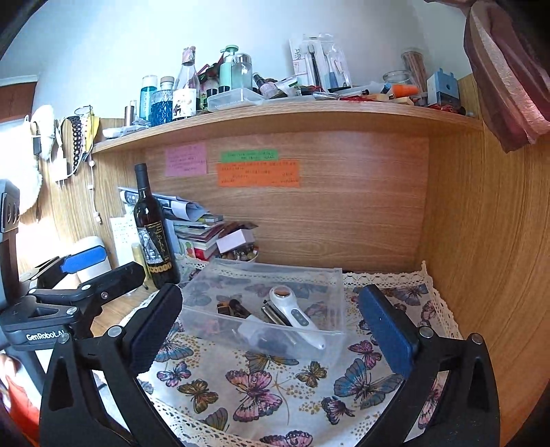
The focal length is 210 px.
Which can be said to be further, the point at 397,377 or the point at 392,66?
the point at 392,66

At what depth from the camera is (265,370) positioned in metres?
0.25

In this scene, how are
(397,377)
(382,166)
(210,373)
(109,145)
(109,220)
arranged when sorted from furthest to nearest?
(109,220), (382,166), (109,145), (210,373), (397,377)

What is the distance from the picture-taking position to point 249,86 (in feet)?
1.11

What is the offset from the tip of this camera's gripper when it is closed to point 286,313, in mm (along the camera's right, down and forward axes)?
(28, 107, 206)

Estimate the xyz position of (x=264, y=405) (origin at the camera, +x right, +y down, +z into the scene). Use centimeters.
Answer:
(-0.6, 21.8, 19.4)

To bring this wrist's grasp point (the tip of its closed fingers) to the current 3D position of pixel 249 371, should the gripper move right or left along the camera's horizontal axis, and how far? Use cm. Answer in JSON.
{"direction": "left", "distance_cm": 2.9}

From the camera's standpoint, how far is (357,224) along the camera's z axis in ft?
1.55

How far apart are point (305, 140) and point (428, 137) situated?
294 millimetres

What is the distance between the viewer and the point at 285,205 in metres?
0.50

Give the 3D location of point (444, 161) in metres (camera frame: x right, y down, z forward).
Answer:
(0.346, -0.132, 0.299)

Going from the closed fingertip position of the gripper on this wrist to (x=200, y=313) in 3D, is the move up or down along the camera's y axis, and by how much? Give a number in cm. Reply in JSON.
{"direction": "down", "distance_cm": 8.4}

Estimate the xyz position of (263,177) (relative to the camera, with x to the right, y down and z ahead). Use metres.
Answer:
(-0.013, -0.121, 0.495)

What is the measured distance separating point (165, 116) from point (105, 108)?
0.49 meters

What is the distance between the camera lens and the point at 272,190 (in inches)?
19.74

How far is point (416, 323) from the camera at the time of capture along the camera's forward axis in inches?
11.32

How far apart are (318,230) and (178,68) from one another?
594mm

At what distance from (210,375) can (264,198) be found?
398 millimetres

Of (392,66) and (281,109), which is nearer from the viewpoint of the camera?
(281,109)

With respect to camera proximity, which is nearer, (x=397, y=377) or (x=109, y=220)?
(x=397, y=377)

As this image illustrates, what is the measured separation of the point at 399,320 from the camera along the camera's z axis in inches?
2.76

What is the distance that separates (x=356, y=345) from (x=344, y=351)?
0.077 ft

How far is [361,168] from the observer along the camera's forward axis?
1.408 feet

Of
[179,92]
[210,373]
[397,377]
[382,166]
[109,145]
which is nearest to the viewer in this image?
[397,377]

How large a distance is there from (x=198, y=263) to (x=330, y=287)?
30.7 centimetres

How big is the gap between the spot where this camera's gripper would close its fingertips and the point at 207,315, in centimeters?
18.6

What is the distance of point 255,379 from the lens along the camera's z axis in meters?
0.23
